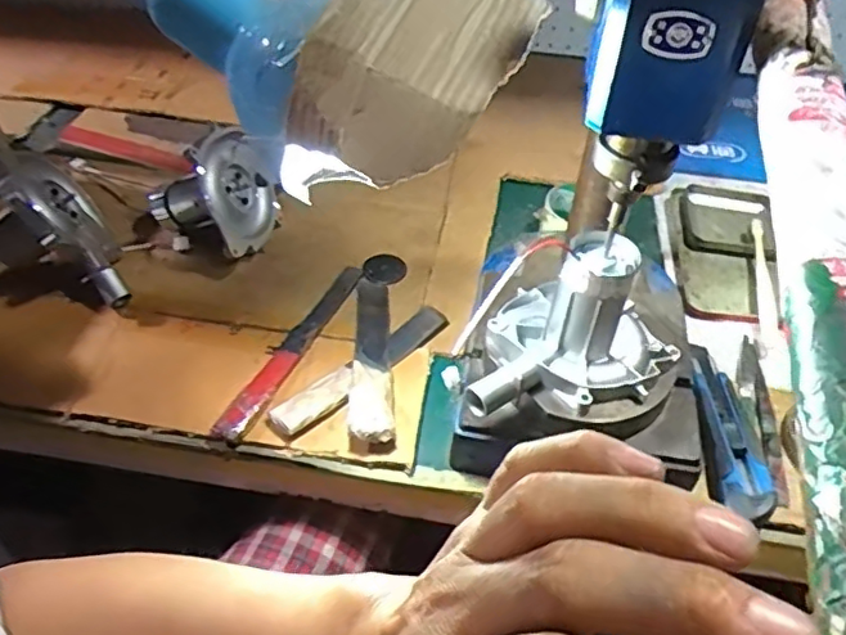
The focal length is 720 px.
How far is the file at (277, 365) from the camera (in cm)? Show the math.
Edge pixels: (361, 269), (220, 438)
True size ≈ 20.6 cm
Apparent size = √((361 − 220)² + (438 − 269)²) = 220 px
Distance from the camera = focal length × true size ÷ apparent size = 720 × 20.6 ÷ 220 = 67.4 cm
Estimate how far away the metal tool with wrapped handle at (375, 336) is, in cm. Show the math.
Edge pixels: (382, 254), (369, 444)
True size ≈ 18.1 cm
Apparent size = √((382 − 369)² + (444 − 254)²) = 190 px
Distance from the camera = focal length × true size ÷ apparent size = 720 × 18.1 ÷ 190 = 68.6 cm
